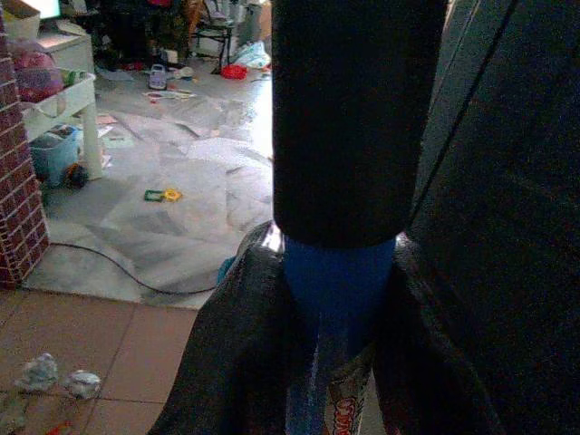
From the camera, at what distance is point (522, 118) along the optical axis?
0.717 m

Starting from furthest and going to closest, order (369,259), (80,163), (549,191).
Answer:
(80,163), (549,191), (369,259)

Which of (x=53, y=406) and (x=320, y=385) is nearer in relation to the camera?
(x=320, y=385)

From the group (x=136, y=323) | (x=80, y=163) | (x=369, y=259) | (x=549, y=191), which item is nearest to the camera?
(x=369, y=259)

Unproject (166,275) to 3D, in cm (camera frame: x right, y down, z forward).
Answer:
(-39.7, 19.7, 117.5)

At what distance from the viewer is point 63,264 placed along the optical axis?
1132 millimetres

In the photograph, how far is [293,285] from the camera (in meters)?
0.069

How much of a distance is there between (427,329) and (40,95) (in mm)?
1315

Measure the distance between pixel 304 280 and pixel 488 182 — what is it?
2.764 ft

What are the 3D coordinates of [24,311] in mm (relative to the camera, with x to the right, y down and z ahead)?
(-703, 259, 973)

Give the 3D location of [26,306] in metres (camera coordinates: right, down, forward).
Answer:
(-0.705, 0.250, 0.985)

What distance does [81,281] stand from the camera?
42.84 inches

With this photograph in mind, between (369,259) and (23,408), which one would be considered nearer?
(369,259)

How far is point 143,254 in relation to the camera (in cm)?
123.2

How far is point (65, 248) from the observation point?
1.183m

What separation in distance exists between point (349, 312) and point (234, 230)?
1.388 m

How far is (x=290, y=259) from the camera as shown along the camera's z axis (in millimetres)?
67

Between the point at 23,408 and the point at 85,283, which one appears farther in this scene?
the point at 85,283

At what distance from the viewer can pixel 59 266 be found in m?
1.118

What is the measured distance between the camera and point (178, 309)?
42.27 inches

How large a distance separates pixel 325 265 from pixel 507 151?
824 millimetres

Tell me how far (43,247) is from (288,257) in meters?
1.297

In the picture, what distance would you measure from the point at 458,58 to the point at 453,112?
11.1 cm
